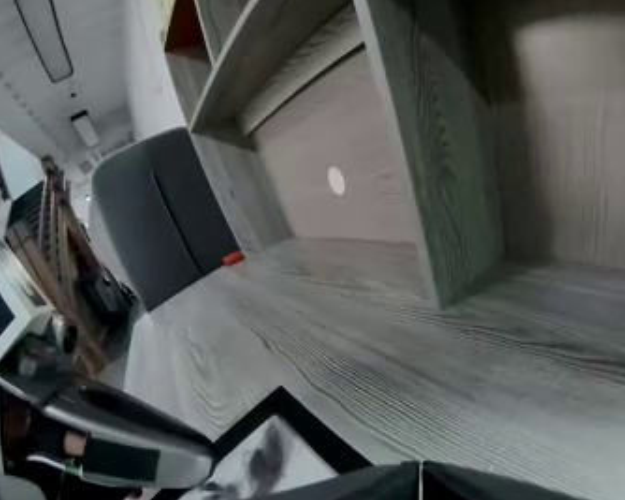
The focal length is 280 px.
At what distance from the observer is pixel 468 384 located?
14.0 centimetres

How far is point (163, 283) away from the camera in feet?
2.738

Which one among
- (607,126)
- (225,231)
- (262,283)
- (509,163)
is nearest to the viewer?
(607,126)

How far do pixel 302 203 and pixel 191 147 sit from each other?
378 millimetres

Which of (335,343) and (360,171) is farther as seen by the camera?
(360,171)

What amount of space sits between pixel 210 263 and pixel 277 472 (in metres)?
0.817

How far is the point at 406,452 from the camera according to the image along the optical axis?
12.0cm

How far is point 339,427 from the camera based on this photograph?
15.8cm

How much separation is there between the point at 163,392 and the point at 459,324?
33.6cm

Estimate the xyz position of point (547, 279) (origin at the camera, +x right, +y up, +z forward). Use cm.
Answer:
(20.8, -1.7, 19.6)

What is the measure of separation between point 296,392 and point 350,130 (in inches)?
14.57

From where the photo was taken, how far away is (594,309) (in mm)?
138

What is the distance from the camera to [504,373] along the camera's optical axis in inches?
5.25

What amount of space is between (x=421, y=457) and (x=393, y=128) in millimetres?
209

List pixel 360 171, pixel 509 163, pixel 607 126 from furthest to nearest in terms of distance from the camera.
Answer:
pixel 360 171
pixel 509 163
pixel 607 126

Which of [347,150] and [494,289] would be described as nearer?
[494,289]

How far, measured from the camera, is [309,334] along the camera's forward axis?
28.6 centimetres

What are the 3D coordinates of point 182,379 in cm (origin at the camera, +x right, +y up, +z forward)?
(-16.1, -13.9, 32.1)

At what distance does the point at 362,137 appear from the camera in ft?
1.371

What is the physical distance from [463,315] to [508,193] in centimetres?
14.6

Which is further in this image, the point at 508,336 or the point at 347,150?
the point at 347,150

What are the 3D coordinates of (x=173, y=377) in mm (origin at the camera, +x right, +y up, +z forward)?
(-181, -143, 337)

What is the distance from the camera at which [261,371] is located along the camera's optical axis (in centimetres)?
26.0
